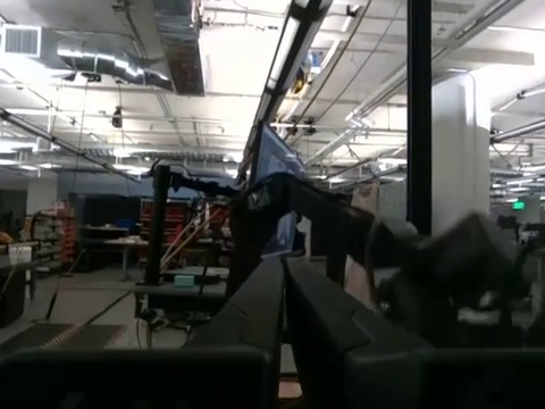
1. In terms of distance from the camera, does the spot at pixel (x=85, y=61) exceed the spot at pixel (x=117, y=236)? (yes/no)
no
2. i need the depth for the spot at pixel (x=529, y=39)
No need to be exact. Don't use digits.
three hundred eighteen centimetres
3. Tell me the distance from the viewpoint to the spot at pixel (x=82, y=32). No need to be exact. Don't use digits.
three hundred twenty-three centimetres
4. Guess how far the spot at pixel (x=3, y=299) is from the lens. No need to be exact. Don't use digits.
three hundred forty-two centimetres
